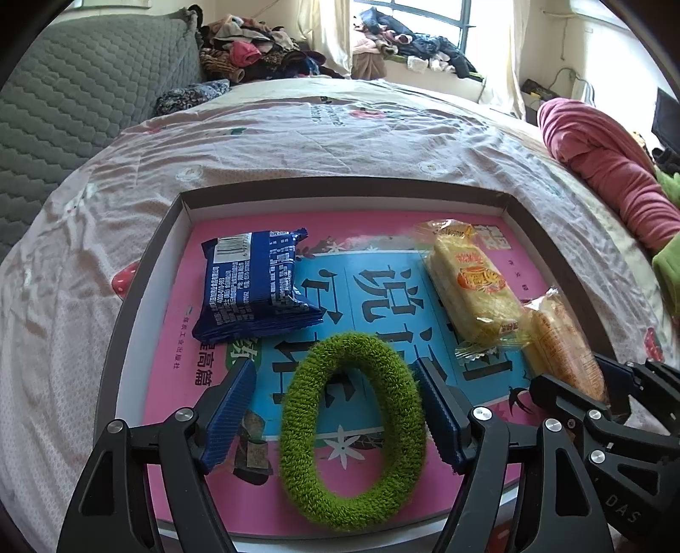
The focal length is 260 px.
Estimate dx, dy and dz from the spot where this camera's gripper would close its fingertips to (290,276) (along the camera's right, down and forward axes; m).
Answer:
(-0.023, -0.042, 0.004)

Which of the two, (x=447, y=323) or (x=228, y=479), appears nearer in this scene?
(x=228, y=479)

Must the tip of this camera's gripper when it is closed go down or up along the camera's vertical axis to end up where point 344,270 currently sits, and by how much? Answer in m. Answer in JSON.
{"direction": "up", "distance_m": 0.048}

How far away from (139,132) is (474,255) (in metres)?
0.670

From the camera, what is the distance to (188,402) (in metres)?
0.110

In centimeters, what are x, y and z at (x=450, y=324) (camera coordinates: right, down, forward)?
(6.9, 2.0, 14.6)

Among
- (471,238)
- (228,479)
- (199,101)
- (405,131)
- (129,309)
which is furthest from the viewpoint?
(199,101)

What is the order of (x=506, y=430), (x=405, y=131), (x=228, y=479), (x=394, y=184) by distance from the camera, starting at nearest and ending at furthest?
(x=506, y=430) < (x=228, y=479) < (x=394, y=184) < (x=405, y=131)

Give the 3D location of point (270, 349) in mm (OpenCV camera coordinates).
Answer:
(-35, 30, 133)

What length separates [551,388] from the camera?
9.7 cm

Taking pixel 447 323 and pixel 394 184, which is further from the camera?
pixel 394 184

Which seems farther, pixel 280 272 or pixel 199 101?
pixel 199 101

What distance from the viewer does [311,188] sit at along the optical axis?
0.193 metres

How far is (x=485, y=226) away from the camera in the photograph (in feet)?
0.684

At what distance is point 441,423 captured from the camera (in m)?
0.079

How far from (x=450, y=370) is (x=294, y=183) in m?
0.169

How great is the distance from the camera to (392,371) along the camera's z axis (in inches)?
4.08

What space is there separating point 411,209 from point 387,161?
8.8 centimetres

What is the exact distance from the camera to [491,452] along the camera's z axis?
5.5 cm

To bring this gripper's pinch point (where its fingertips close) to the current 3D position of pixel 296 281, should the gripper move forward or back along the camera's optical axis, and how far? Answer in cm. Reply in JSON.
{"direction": "forward", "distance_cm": 3.2}

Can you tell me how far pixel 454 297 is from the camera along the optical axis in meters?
0.140

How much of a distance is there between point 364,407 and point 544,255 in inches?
7.72

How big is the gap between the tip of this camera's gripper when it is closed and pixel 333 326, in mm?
20

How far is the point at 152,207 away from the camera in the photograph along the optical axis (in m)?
0.206

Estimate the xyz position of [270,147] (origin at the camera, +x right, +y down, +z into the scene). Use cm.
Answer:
(-7.9, -17.3, 27.5)

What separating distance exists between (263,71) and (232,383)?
1.624 meters

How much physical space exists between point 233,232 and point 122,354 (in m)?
0.120
